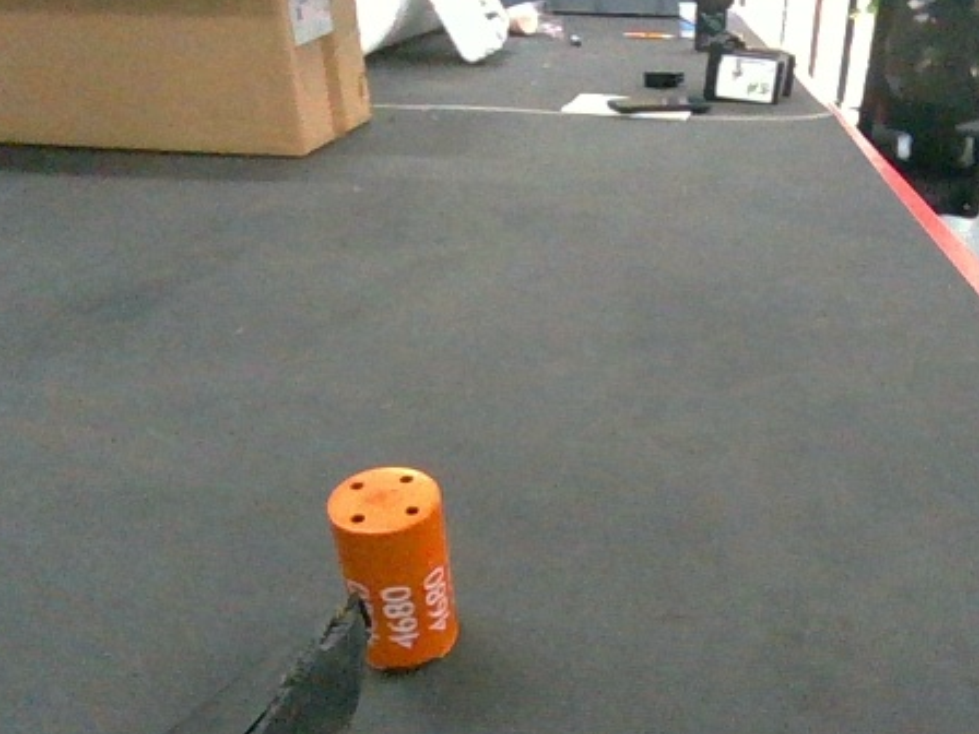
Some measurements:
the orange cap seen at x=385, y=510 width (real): 4 centimeters
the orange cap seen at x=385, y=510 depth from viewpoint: 36 centimeters
